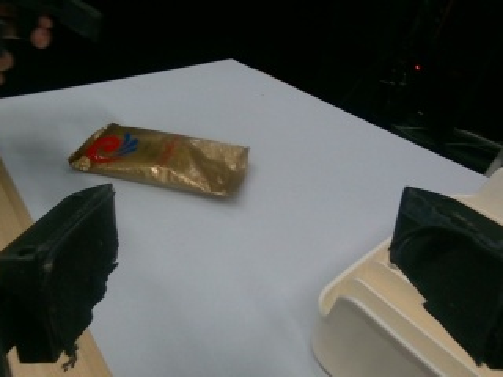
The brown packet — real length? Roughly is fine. It measures roughly 20 centimeters.
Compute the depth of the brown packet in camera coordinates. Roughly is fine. It's roughly 39 centimeters from the lens.
